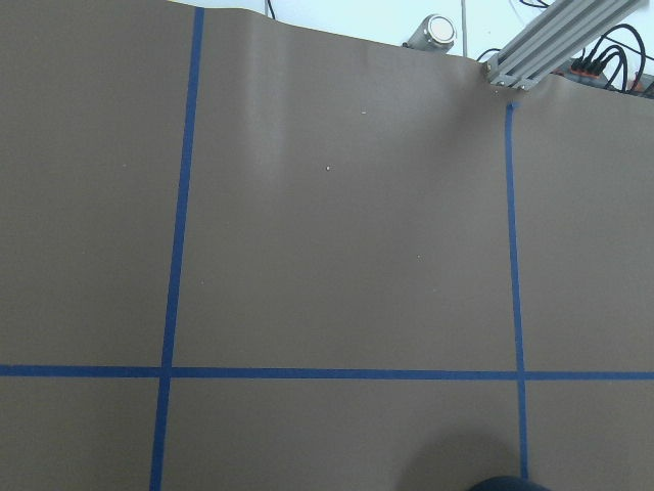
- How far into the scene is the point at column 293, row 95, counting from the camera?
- 546 mm
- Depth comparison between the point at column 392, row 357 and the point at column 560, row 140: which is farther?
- the point at column 560, row 140
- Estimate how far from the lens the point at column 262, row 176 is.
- 519 mm
